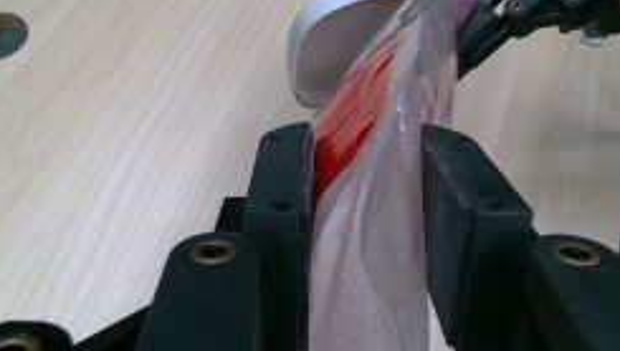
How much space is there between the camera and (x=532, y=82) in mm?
460

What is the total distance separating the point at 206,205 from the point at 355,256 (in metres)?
0.310

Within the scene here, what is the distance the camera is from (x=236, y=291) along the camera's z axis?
0.227 ft

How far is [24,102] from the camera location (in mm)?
426

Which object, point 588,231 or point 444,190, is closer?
point 444,190

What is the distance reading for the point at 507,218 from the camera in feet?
0.265

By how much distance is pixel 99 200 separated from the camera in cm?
39.4

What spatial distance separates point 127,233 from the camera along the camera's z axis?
1.260ft

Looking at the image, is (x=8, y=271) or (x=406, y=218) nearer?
(x=406, y=218)

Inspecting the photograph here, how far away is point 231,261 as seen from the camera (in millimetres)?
75

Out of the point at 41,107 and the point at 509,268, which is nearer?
the point at 509,268

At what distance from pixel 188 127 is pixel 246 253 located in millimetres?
359

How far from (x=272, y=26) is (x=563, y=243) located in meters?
0.421

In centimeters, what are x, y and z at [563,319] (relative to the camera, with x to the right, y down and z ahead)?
(3.0, 1.7, 6.5)

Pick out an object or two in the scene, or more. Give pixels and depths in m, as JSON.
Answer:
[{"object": "lid", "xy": [335, 31], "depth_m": 0.266}, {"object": "bag", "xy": [365, 286], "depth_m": 0.097}]

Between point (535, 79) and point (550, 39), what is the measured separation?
0.163ft

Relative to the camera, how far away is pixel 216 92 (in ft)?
1.437

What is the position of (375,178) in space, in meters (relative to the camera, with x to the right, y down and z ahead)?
(0.012, 0.000, 0.099)
